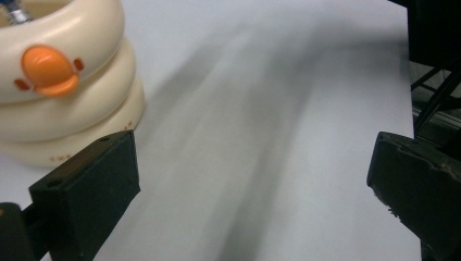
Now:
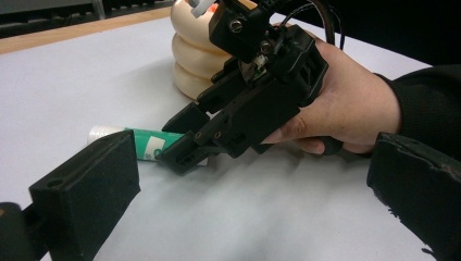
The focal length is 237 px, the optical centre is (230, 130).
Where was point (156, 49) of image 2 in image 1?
out of view
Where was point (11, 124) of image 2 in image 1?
out of view
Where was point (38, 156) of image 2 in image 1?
out of view
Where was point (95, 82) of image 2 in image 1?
out of view
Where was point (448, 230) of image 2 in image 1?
on the gripper
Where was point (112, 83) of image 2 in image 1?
out of view
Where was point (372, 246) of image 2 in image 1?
out of view
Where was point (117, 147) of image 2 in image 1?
on the gripper
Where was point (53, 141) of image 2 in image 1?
out of view
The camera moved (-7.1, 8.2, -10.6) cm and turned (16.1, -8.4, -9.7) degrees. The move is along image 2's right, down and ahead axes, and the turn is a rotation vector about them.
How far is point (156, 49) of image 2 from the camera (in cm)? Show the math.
Match in image 1: out of view, so can't triangulate
Depth by eye ≈ 36.2 cm
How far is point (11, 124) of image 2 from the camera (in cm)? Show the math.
Match in image 1: out of view, so can't triangulate
Depth by eye ≈ 21.4 cm
